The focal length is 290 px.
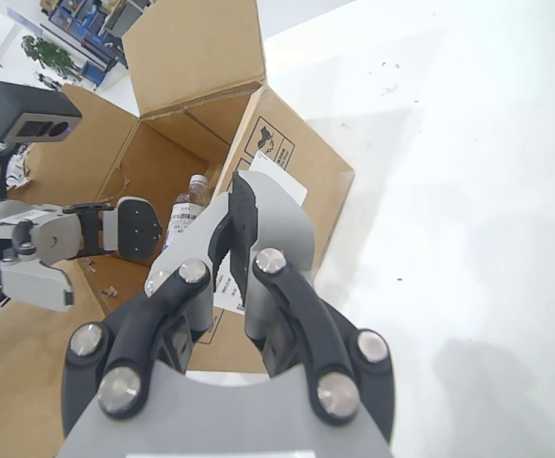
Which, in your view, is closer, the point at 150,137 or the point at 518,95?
the point at 518,95

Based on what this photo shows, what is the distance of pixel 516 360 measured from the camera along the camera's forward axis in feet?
0.68

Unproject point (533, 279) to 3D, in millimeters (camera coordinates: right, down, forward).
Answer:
(177, 35, 214)

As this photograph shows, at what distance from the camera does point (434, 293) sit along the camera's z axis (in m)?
0.25

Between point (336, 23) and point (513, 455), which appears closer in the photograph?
point (513, 455)

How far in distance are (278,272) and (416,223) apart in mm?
228

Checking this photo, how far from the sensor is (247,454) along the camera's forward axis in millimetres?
53

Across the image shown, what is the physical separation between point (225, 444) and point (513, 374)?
0.758 ft

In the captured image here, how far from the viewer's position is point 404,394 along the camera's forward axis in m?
0.24

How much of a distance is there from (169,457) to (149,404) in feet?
0.03

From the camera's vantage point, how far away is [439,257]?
0.840 feet

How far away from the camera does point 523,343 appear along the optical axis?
20.8 cm

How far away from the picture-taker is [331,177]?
0.29m

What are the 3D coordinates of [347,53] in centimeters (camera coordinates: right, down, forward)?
(10.3, -25.5, 39.9)

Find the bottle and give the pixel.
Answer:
(190, 206)

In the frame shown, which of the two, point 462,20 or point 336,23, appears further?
point 336,23

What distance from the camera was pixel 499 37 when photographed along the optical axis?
27.4cm

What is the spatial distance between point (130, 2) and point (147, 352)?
18.582 ft
